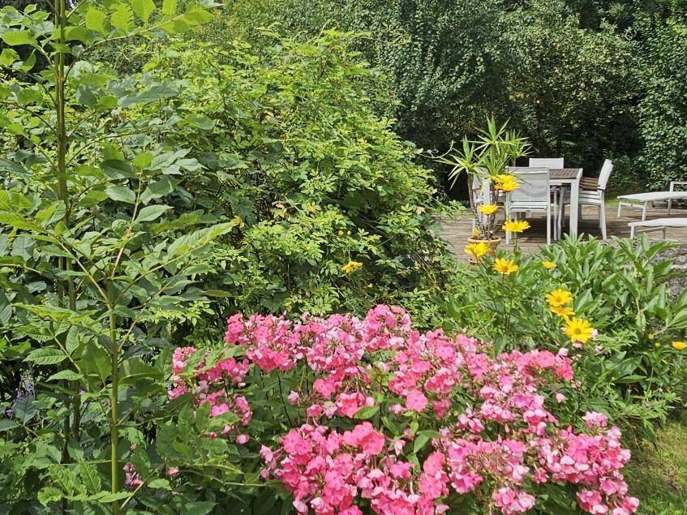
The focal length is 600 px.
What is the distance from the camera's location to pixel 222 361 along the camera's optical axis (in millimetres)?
1347

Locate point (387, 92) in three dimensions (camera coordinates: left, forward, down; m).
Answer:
(-0.26, 3.46, -0.99)

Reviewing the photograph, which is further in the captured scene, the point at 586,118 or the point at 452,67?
the point at 586,118

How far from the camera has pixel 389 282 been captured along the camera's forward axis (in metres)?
2.57

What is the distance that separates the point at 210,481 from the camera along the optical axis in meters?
1.25

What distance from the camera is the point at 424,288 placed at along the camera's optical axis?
2.64 m

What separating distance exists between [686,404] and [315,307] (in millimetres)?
2008

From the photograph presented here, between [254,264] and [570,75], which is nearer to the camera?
[254,264]

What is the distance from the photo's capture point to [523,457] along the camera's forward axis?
1.36 meters

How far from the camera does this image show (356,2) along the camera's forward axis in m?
11.4

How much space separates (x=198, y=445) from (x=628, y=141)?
17.0 m

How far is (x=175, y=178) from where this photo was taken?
1925 millimetres

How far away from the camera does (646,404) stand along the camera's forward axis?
2.56 metres

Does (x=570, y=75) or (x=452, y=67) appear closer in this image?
(x=452, y=67)

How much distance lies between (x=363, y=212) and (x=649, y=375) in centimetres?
156

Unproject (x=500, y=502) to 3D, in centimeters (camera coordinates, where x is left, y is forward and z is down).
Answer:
(-30, 122, 47)

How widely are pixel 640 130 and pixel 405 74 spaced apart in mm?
6494

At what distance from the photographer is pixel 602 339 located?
258 centimetres

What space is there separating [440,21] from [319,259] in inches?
406

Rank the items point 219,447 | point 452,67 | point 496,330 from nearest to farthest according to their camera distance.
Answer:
point 219,447 < point 496,330 < point 452,67

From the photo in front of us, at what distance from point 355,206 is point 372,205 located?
13 centimetres

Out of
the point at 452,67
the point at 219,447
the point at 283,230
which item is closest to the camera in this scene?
the point at 219,447

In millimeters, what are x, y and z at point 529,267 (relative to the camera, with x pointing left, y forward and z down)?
(-836, 2718, 35)
